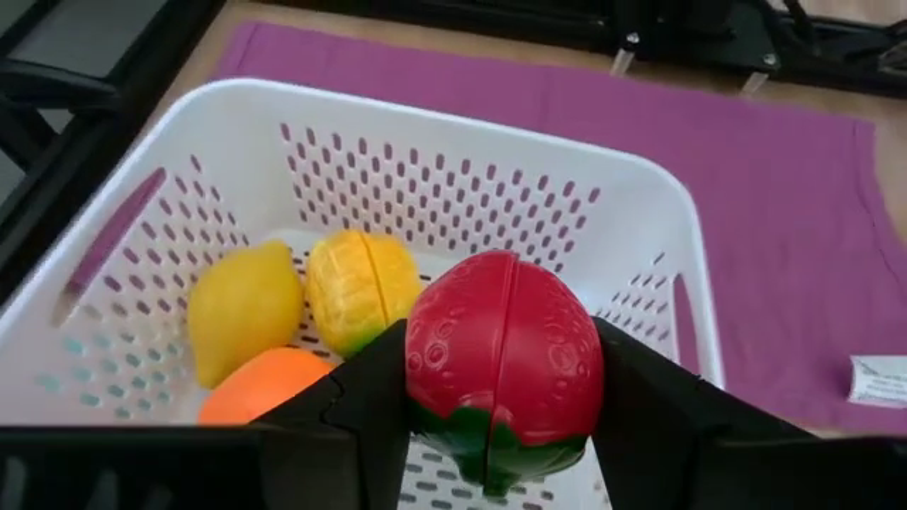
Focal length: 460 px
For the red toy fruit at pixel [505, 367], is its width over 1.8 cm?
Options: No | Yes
Yes
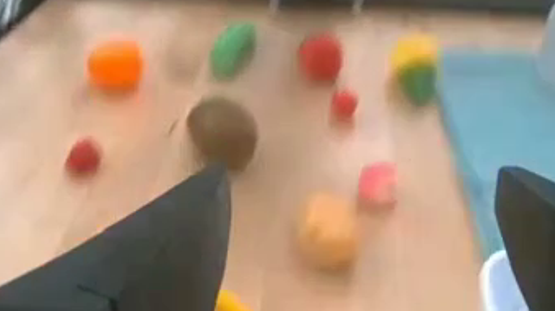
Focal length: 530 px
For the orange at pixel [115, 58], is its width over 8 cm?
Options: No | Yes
No
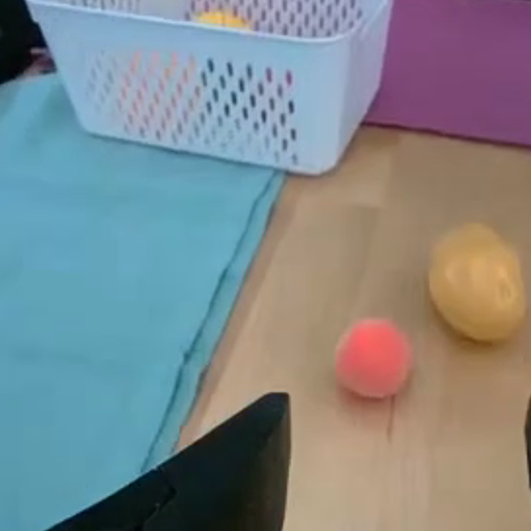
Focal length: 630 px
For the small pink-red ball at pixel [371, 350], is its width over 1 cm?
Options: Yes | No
Yes
